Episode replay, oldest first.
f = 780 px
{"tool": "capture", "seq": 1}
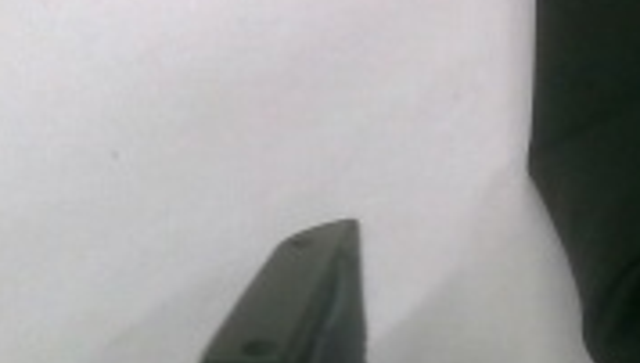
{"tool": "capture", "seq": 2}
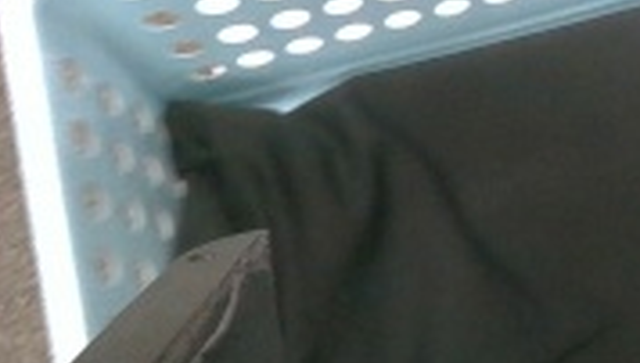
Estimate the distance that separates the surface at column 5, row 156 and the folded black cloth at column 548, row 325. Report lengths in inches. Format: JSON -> {"answer_in": 36}
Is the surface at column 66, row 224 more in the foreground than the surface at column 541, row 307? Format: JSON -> {"answer": true}
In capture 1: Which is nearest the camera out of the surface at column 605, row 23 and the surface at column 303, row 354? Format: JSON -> {"answer": "surface at column 303, row 354"}
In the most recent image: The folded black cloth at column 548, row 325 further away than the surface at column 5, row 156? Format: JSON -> {"answer": false}
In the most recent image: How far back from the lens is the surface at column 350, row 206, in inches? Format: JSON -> {"answer_in": 9}
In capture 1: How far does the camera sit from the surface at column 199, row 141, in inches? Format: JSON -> {"answer_in": 6}
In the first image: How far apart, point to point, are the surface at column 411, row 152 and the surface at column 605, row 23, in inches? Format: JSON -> {"answer_in": 2}
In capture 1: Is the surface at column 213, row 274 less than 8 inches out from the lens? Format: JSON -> {"answer": true}
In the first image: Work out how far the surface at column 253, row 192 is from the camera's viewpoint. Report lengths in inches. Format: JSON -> {"answer_in": 6}
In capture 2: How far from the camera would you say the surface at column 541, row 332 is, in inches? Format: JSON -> {"answer_in": 8}
